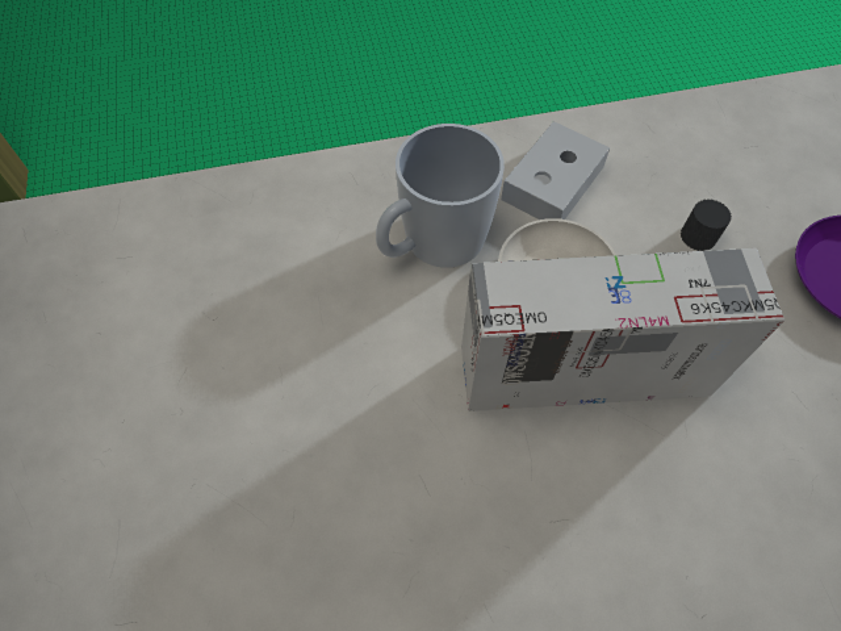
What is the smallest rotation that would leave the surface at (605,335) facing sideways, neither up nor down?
2°.
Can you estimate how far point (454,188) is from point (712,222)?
206 mm.
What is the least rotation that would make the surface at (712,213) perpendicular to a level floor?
90°.
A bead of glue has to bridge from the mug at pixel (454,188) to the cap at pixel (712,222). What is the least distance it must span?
158 mm.
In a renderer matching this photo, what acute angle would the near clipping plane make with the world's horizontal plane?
30°.
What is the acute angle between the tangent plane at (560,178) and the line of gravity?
90°.
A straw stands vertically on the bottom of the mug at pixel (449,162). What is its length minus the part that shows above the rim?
79 mm.
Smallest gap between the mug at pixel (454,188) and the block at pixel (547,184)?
26 mm.
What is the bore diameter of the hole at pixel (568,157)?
14 mm.
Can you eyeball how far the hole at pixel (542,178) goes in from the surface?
4 mm.
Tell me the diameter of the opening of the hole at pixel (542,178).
14 mm.
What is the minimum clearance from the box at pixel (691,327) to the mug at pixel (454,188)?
66 mm.
